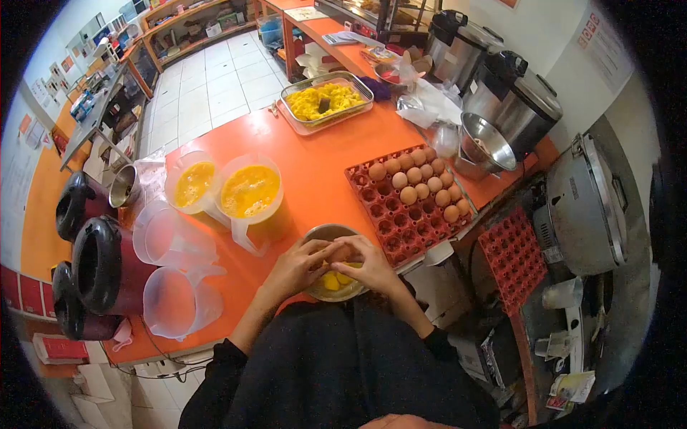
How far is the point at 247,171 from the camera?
40.5 centimetres

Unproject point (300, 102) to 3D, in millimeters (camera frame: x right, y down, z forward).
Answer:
(-103, -373, 672)

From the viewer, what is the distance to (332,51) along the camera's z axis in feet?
3.20

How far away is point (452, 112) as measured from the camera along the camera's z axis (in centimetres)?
67.0

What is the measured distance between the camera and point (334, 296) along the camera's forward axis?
1.427 feet

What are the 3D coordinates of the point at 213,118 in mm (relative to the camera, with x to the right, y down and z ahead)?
(-1164, -948, 1812)

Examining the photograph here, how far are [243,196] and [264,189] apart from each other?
0.144 feet

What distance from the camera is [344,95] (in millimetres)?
720

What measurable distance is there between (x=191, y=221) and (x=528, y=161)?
1330 millimetres

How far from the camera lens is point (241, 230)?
0.35m

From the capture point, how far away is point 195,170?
411 mm

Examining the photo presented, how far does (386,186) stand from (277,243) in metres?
0.32

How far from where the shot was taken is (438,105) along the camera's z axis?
686 millimetres

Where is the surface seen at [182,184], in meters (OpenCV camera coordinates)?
(-0.324, -0.064, 0.398)

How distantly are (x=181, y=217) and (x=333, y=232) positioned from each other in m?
0.34

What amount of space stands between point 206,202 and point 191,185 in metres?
0.08

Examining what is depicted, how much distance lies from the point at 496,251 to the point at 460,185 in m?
0.25

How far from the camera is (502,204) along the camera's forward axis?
2.077 ft
